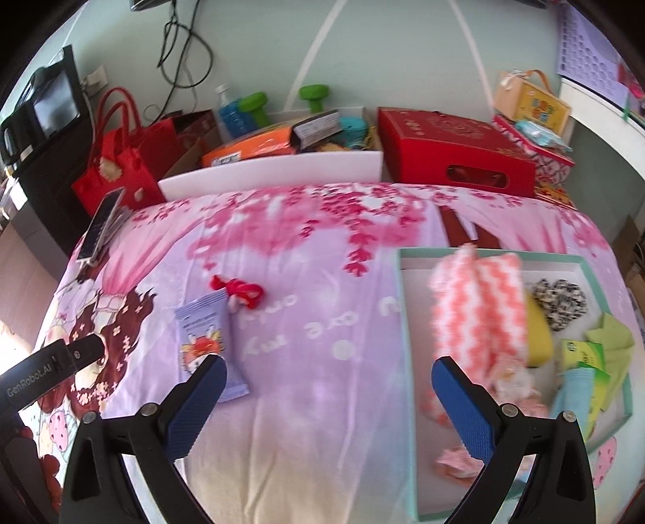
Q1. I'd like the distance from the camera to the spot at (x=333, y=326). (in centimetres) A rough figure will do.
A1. 21 centimetres

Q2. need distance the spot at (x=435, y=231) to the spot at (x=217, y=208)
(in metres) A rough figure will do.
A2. 0.30 metres

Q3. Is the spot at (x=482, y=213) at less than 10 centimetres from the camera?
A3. no

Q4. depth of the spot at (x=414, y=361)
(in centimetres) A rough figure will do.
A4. 19 centimetres

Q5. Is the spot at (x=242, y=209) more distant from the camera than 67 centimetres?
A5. no

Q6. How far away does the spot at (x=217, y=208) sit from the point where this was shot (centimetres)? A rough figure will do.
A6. 33 centimetres

